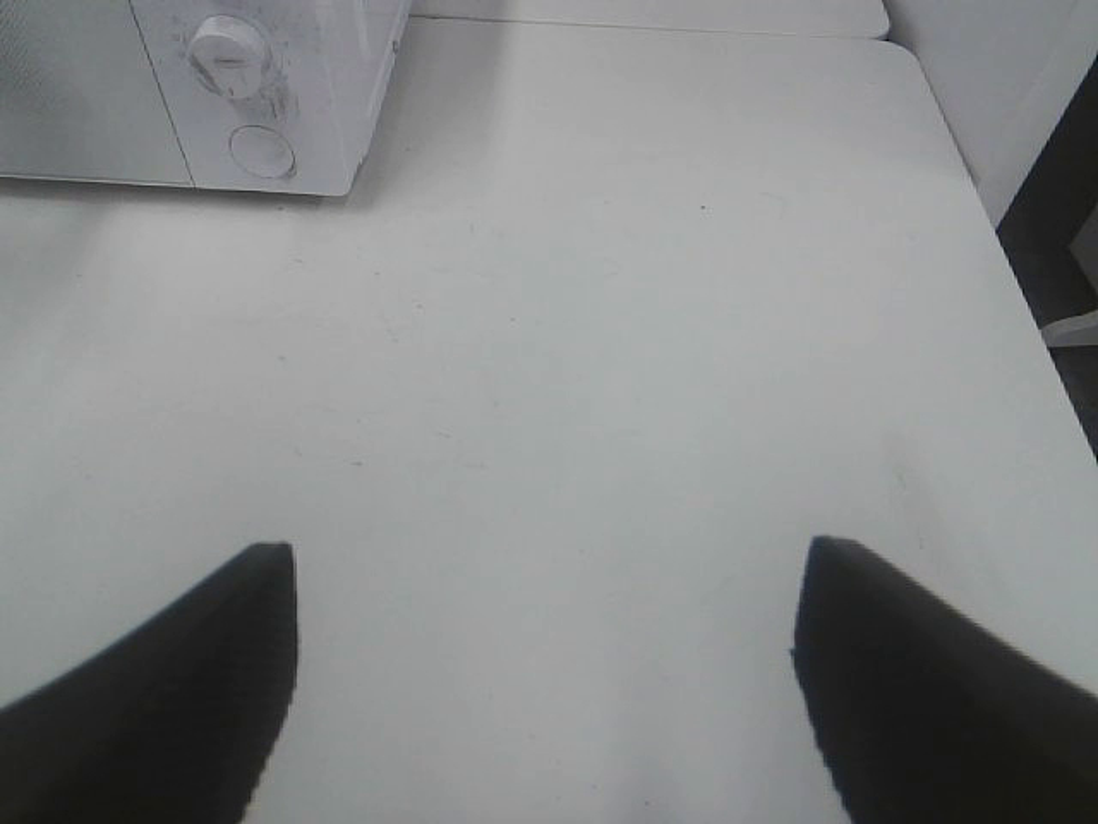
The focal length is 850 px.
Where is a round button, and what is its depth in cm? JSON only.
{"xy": [261, 150], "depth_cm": 49.1}
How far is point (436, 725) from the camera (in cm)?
33.8
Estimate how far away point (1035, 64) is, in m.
0.53
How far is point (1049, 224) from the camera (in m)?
1.75
